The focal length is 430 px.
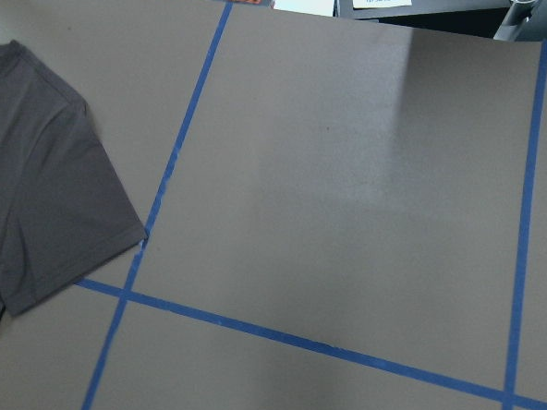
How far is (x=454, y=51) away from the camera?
0.52 metres

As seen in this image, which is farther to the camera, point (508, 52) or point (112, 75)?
point (112, 75)

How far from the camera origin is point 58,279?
0.49 metres

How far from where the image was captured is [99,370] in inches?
17.89

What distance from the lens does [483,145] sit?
48.2cm

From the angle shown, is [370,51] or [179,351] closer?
[179,351]

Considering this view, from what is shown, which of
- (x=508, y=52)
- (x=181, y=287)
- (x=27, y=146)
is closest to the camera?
(x=181, y=287)

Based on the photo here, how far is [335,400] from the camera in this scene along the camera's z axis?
42.3 centimetres

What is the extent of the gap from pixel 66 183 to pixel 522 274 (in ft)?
1.73

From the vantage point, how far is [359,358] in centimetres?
43.1

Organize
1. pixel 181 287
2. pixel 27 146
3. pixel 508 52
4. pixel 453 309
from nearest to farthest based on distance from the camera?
pixel 453 309 < pixel 181 287 < pixel 508 52 < pixel 27 146

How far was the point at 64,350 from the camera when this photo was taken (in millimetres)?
465

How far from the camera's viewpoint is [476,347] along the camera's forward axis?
42.2cm

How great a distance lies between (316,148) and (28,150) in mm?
366

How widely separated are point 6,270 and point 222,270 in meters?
0.26

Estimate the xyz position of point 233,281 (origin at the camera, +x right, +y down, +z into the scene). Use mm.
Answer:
(-44, 83, 468)

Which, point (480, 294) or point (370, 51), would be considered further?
point (370, 51)

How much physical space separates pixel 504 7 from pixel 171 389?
624mm

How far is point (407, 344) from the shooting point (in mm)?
430

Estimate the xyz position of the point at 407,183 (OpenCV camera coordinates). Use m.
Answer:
(0.151, -0.024, 0.478)

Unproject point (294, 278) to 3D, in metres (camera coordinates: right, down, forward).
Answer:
(0.022, 0.079, 0.461)

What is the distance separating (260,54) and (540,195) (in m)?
0.37

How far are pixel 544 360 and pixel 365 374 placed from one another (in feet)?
0.56
